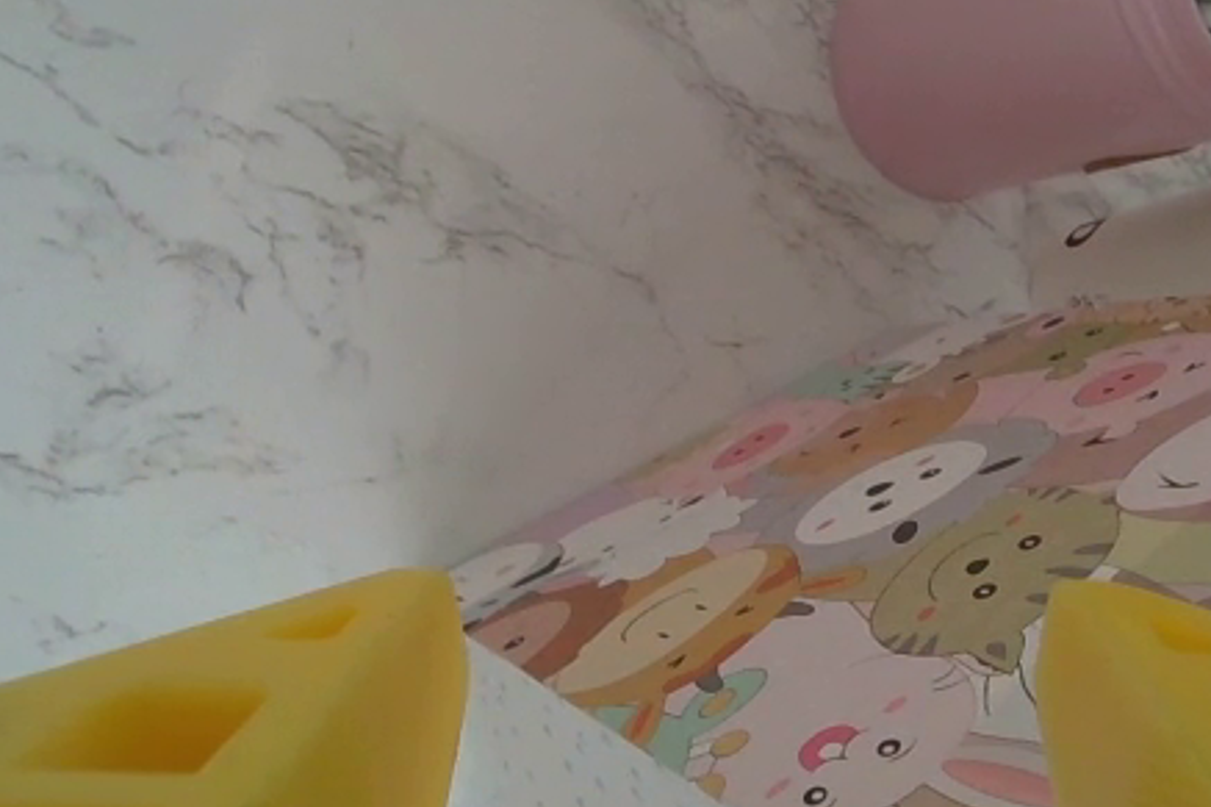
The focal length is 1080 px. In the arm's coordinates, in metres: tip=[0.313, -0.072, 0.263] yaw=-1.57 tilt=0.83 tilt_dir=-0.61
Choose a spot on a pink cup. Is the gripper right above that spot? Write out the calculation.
Pink cup: pixel (1029, 42)
Going straight down, the gripper lands at: (291, 501)
Offset right in the picture ≈ 0.195 m
Offset up in the picture ≈ 0.146 m
Picture right, in the arm's axes = (cos(yaw), sin(yaw)) = (cos(-1.57), sin(-1.57)) = (0.001, -1.000)
Picture up, in the arm's axes = (-sin(yaw), cos(yaw)) = (1.000, 0.001)
Move = offset right × picture right + offset up × picture up = 0.195 × (0.001, -1.000) + 0.146 × (1.000, 0.001) = (0.146, -0.195) m
Goal = tip + move = (0.313, -0.072) + (0.146, -0.195) = (0.459, -0.267) m
Distance to move = √(0.146² + (-0.195)²) = 0.244 m
Lined up (within 0.02 m)? 0.244 ≥ 0.02, so no
